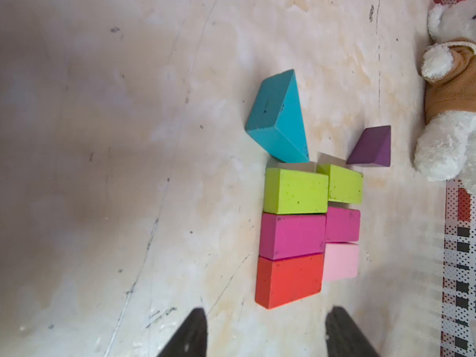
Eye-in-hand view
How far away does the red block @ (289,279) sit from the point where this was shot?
approximately 7.3 inches
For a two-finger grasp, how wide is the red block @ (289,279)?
approximately 1.2 inches
